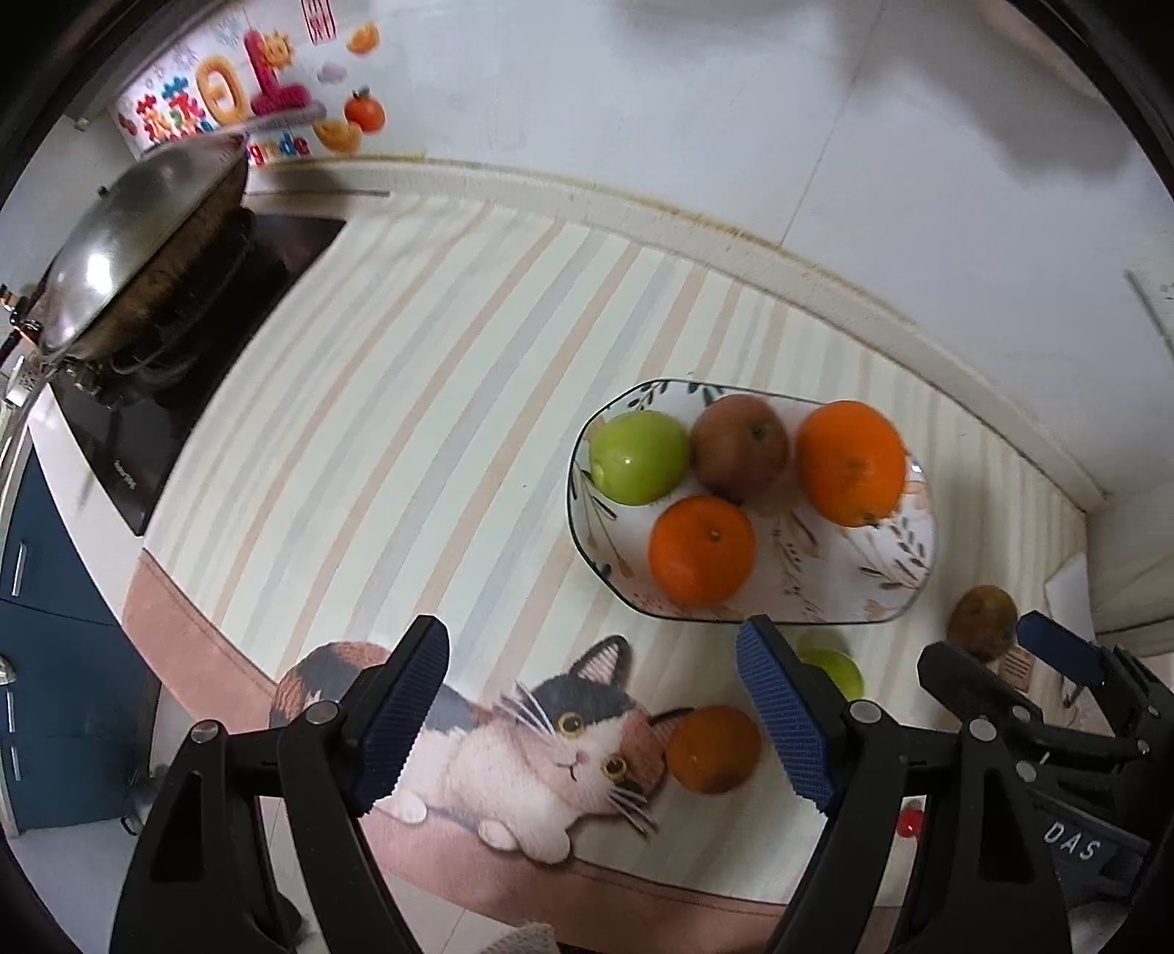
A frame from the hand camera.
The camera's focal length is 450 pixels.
To slide the green apple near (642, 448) toward the small orange near (850, 452), which way should I push it, left or right, from the camera's view?
Answer: right
Which side of the small orange near (850, 452) is the midpoint between the small orange near (850, 452) and the green apple, right or left?
Answer: left
Which vertical rule-of-thirds line is the flowered bowl near (817, 571) nearer to: right or left?
Answer: right
